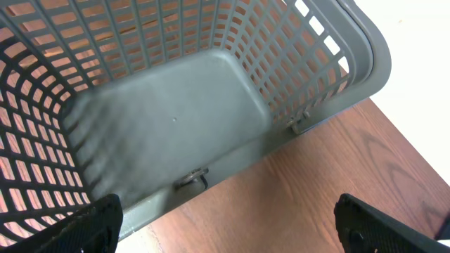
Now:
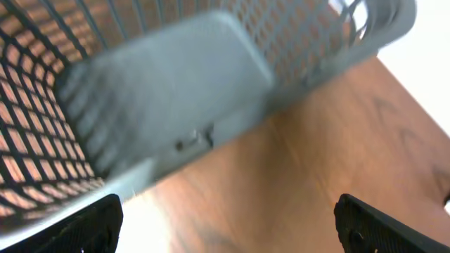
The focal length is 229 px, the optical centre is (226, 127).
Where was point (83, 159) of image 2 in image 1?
[80, 186]
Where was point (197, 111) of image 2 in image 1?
[195, 142]
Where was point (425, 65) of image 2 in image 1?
[409, 105]
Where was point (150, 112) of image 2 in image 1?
[149, 142]
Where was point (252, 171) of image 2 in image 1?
[245, 203]
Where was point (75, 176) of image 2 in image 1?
[72, 203]
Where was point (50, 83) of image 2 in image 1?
[56, 112]
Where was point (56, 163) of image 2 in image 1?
[56, 192]
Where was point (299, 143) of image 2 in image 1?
[292, 176]
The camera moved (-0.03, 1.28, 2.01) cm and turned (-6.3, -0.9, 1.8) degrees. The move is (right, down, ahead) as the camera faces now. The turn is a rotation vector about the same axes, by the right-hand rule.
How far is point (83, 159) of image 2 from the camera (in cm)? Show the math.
Match in image 1: (80, 186)
Lens distortion: small
With the camera's turn undone = (80, 186) rotated by (6.3, 0.9, -1.8) degrees = (90, 164)
Parallax in x = 90 - 83 = 7 px, too small to triangulate
Depth: about 35.8 cm
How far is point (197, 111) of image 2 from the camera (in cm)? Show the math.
Match in image 1: (195, 142)
Lens distortion: small
With the camera's turn undone = (195, 142) rotated by (6.3, 0.9, -1.8) degrees = (199, 118)
Parallax in y = 118 - 111 = 7 px, too small to triangulate
Depth: about 43.2 cm
